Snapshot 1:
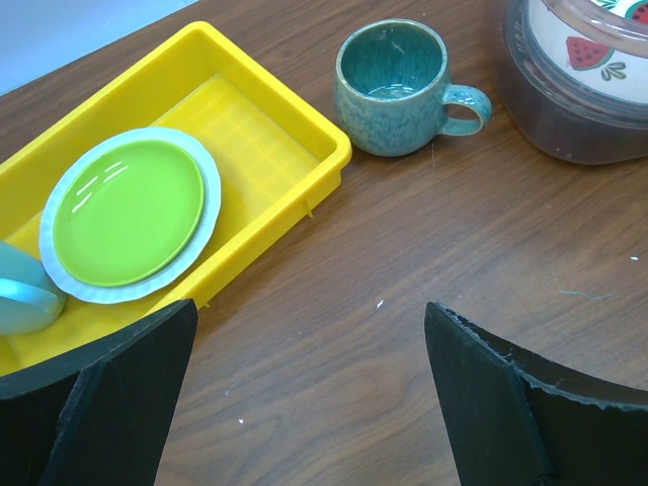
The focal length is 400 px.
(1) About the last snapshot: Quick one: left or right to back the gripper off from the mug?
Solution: right
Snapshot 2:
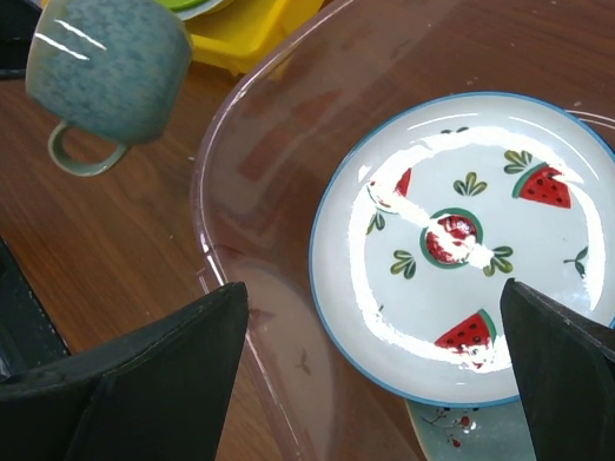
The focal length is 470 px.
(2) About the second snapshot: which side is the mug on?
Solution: left
